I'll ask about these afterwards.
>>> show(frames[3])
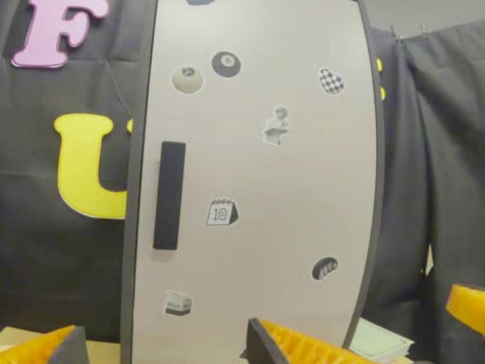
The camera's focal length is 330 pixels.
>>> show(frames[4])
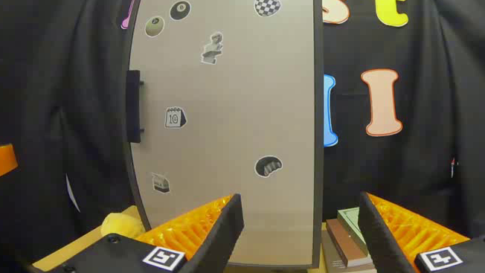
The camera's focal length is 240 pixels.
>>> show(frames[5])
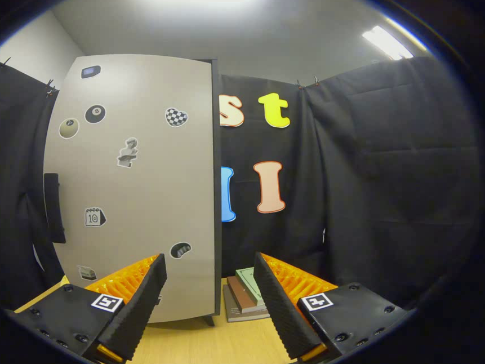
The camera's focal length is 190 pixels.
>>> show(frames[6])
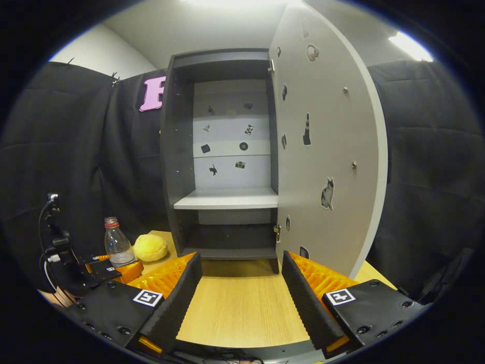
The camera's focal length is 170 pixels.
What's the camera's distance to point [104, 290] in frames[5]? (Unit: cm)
6 cm
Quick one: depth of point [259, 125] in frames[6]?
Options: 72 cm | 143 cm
72 cm
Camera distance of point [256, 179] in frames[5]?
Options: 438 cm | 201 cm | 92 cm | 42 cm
92 cm
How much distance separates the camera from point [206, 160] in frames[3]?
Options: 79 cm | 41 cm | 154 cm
41 cm
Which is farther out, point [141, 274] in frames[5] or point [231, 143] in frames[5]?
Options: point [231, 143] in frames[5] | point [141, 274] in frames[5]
point [231, 143] in frames[5]
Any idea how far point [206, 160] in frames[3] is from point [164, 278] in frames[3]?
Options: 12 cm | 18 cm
18 cm
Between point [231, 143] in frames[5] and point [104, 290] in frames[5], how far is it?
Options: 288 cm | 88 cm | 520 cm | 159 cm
88 cm
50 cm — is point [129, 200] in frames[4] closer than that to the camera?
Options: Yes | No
No
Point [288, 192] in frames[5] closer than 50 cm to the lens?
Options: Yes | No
No
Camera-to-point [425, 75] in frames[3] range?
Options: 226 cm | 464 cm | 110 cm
110 cm
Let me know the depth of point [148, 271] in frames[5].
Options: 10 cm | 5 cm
10 cm
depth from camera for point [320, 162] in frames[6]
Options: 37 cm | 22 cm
22 cm
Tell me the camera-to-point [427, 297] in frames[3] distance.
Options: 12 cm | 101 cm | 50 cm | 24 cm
101 cm
